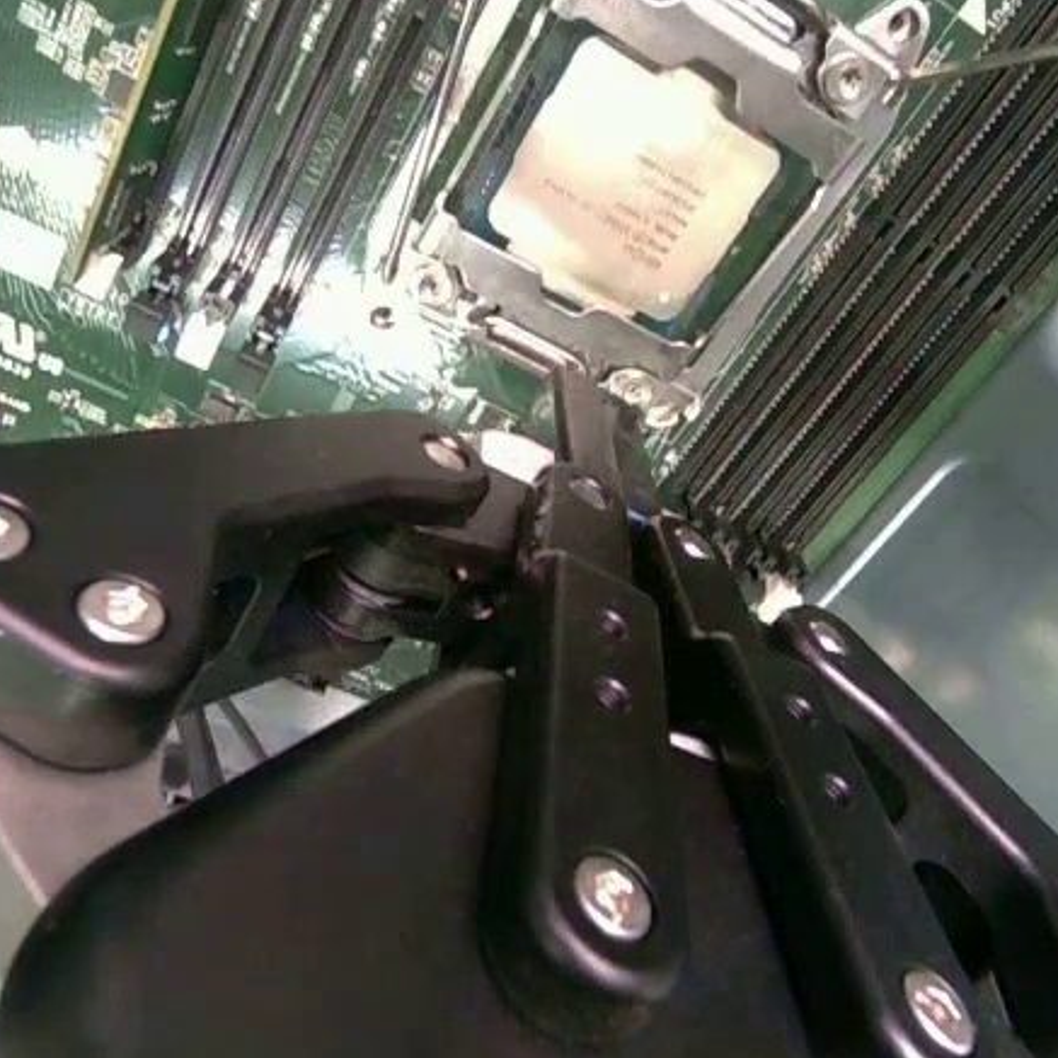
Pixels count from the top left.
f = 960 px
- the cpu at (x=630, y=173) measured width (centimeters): 4.4
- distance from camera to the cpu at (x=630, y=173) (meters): 0.174
